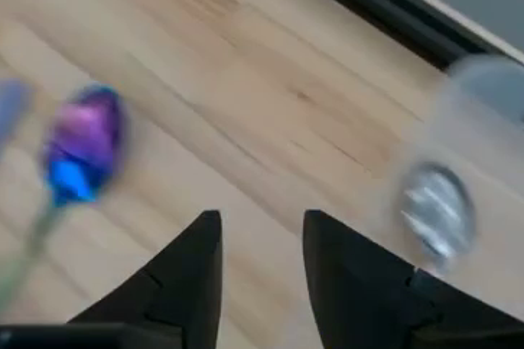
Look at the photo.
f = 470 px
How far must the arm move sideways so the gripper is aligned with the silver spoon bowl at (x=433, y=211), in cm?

right: 10.0

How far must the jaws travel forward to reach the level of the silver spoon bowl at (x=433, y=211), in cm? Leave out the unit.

12.4

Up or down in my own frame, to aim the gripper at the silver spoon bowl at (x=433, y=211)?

down

